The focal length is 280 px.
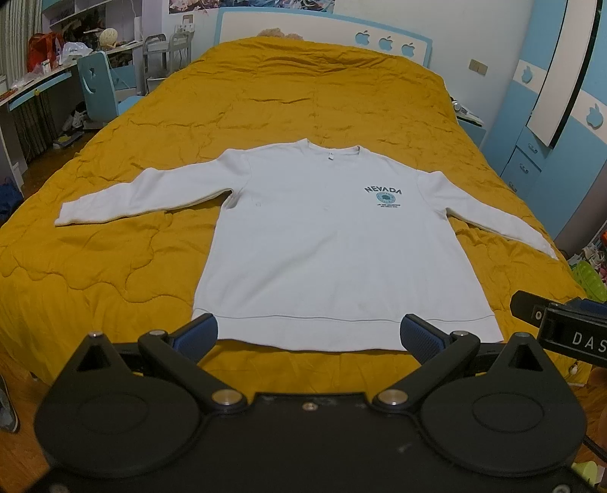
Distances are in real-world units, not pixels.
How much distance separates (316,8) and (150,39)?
42.98 inches

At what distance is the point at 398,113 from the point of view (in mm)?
1114

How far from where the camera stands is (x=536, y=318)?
0.125 m

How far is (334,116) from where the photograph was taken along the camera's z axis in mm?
951

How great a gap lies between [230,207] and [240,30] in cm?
169.2

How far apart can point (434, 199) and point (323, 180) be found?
0.891ft

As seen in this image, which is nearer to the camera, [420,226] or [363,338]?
[363,338]

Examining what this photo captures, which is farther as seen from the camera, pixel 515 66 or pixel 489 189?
pixel 515 66

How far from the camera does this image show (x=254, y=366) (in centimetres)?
30.3

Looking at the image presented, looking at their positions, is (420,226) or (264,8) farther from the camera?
(264,8)

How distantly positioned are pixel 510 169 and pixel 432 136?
51.11 inches

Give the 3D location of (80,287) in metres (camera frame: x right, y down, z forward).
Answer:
(-0.335, 0.054, 0.308)

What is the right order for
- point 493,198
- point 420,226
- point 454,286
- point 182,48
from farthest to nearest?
point 182,48 > point 493,198 > point 420,226 > point 454,286

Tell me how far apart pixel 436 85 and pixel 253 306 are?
5.847ft

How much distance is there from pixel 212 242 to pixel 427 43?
201.5 centimetres

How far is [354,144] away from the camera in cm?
80.2

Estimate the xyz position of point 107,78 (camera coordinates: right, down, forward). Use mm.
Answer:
(-880, -739, 812)

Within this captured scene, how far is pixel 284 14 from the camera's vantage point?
1.378 m

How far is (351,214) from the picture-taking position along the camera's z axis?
1.816 feet

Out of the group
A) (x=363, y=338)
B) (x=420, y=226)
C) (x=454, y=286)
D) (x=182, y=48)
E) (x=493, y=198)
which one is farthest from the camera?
(x=182, y=48)

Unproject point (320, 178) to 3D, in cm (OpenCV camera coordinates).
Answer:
(2.1, -16.4, 63.6)

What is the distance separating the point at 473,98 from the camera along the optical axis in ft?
5.822

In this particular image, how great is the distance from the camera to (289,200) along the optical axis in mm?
560
